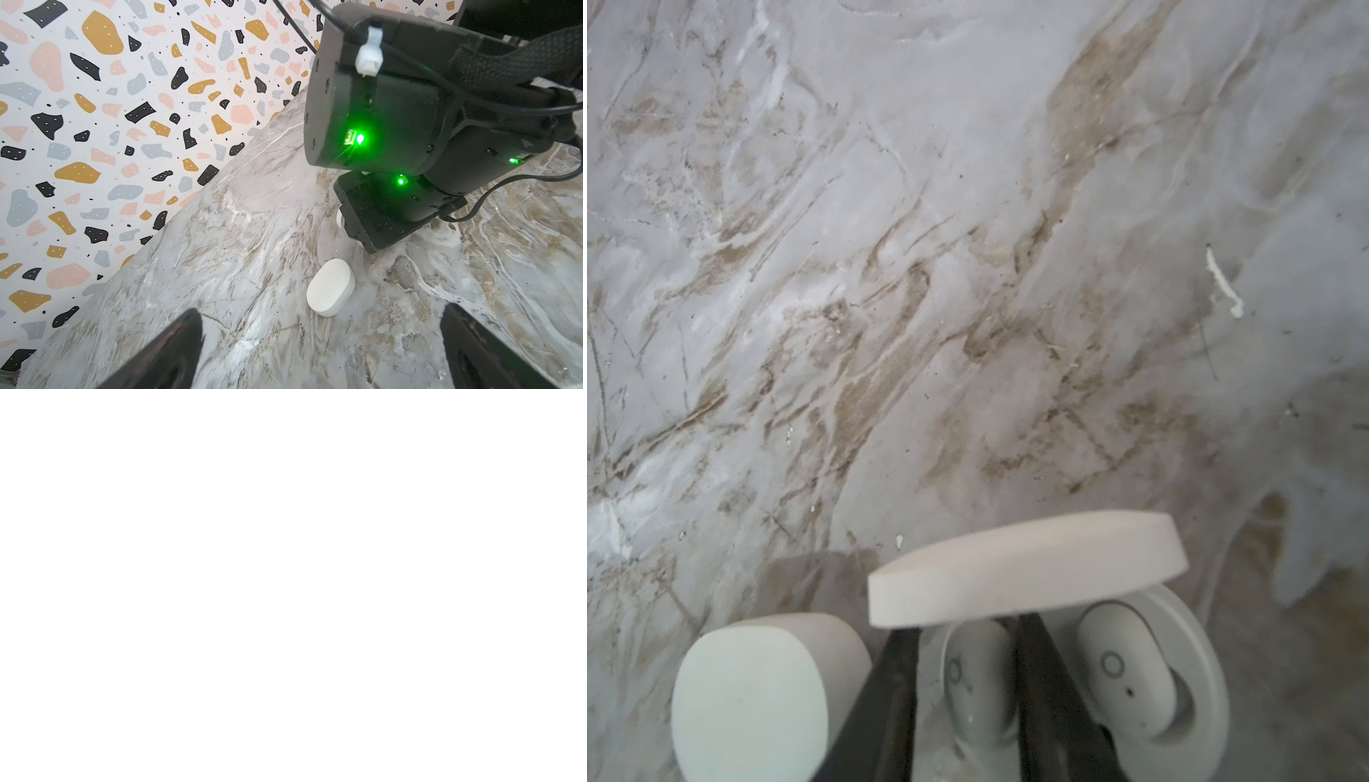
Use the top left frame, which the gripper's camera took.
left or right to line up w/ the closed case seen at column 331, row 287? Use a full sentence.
To center on the closed case seen at column 331, row 287, the arm must translate right.
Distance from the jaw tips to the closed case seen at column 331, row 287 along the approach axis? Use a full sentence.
The forward distance from the fingertips along the approach axis to the closed case seen at column 331, row 287 is 12.8 centimeters.
